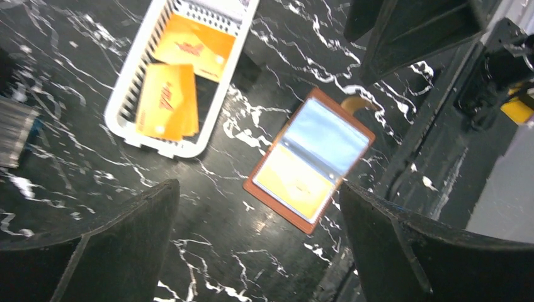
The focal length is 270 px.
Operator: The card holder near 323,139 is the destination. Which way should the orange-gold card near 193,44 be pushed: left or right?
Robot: right
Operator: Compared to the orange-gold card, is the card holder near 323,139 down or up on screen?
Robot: down
